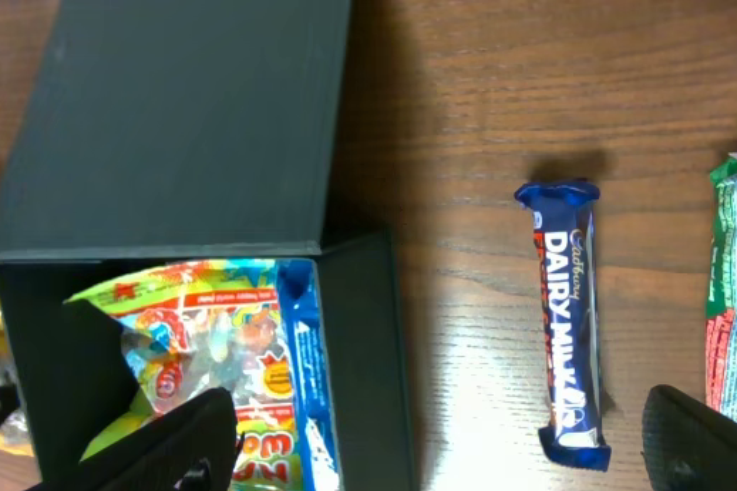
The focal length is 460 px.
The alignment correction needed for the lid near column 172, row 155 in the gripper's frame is 124 millimeters to the left and 23 millimeters up.
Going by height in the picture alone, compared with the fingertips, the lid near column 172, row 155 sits higher.
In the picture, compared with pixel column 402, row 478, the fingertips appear higher.
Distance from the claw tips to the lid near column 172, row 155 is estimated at 192 millimeters.
